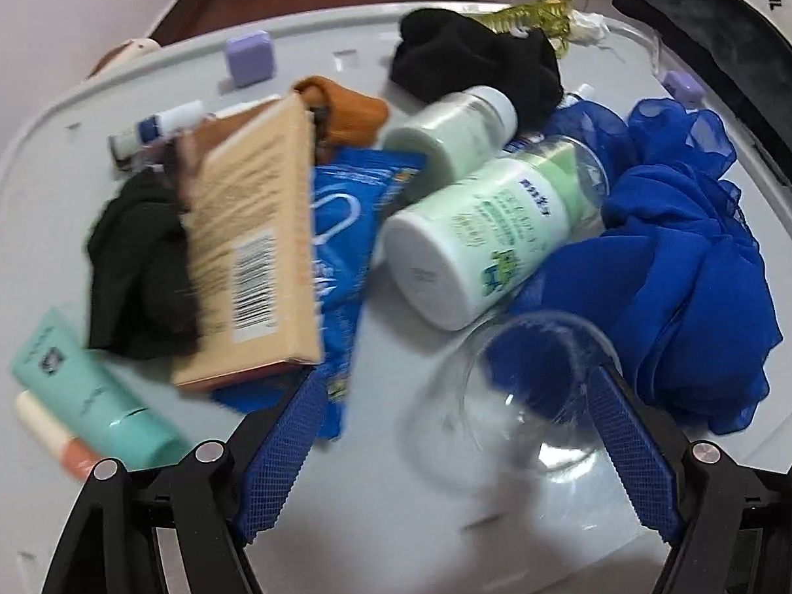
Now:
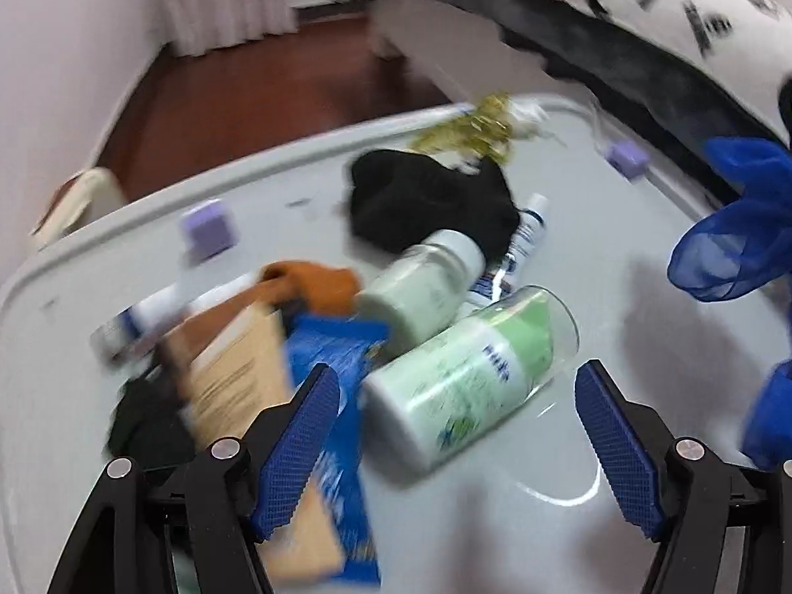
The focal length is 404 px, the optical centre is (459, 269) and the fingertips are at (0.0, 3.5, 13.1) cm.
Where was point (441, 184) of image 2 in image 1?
[487, 43]
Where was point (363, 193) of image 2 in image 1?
[410, 43]
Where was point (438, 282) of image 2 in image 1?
[479, 129]
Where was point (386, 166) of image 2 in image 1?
[436, 23]
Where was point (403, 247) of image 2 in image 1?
[444, 93]
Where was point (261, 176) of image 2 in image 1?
[310, 30]
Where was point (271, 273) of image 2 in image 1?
[302, 87]
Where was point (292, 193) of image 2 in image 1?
[339, 45]
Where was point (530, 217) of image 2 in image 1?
[574, 98]
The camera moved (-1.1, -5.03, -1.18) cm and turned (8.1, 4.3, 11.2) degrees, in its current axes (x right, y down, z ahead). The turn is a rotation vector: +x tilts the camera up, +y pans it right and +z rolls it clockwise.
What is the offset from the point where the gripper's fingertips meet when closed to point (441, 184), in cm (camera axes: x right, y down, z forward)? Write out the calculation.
In image 1: (487, 43)
Lens distortion: too large to triangulate
Estimated depth ≈ 22.9 cm
Right of the camera = (x − centre x) × depth ÷ focal length = (441 − 459) × 22.9 ÷ 404 = -1.0 cm
Down from the camera = (y − centre y) × depth ÷ focal length = (184 − 269) × 22.9 ÷ 404 = -4.8 cm
Offset = (right, down, depth) − fingertips = (-1.0, -4.8, 22.9) − (0.0, 3.5, 13.1) = (-1.0, -8.3, 9.8) cm
Between the fingers? no
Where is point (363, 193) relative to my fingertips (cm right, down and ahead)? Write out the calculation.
In image 1: (410, 43)
Lens distortion: too large to triangulate
Estimated depth ≈ 24.5 cm
Right of the camera ≈ -6.0 cm
Down from the camera ≈ -4.7 cm
Offset = (right, down, depth) − fingertips = (-6.0, -4.7, 24.5) − (0.0, 3.5, 13.1) = (-6.0, -8.2, 11.4) cm
Between the fingers? no
